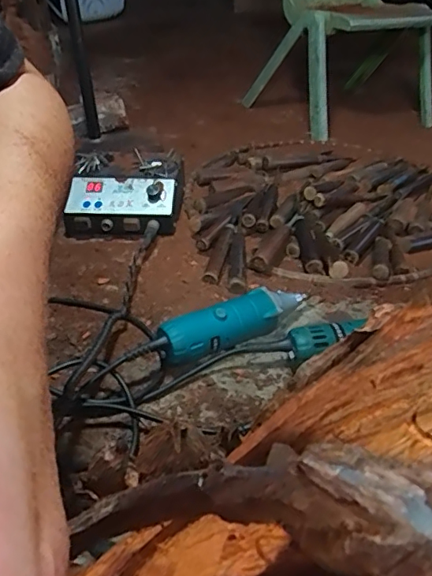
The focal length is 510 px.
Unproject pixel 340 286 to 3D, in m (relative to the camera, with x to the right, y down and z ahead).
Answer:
(0.173, -0.004, 0.716)

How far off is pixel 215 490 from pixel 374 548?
35 millimetres

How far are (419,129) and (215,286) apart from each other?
0.995m

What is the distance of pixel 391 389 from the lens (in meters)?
0.142

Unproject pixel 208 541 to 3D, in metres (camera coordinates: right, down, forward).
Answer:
(-0.002, 0.071, 0.151)

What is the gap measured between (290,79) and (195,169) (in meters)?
0.849

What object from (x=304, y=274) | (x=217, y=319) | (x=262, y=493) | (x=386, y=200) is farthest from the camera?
(x=386, y=200)

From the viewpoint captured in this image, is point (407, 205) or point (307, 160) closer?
point (407, 205)

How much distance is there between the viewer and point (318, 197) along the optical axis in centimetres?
85.7

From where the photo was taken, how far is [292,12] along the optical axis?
117.9 centimetres

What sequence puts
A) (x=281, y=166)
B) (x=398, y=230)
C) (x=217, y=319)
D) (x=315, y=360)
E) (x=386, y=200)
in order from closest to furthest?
(x=315, y=360)
(x=217, y=319)
(x=398, y=230)
(x=386, y=200)
(x=281, y=166)

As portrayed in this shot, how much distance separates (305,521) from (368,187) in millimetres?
933

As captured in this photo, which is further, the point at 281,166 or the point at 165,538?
the point at 281,166

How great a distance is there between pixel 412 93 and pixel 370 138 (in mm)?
200

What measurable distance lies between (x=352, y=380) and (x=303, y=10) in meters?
1.202

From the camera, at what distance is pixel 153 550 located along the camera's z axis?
0.160 metres

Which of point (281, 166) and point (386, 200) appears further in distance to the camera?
point (281, 166)

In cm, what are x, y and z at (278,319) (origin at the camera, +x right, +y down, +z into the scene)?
(7.7, 3.8, 64.2)

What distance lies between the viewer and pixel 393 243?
80.9 cm

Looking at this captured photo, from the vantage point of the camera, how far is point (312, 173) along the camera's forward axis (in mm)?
992

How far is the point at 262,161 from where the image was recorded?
101.4 cm

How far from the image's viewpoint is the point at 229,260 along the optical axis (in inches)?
29.68

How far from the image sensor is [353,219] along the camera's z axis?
33.83 inches
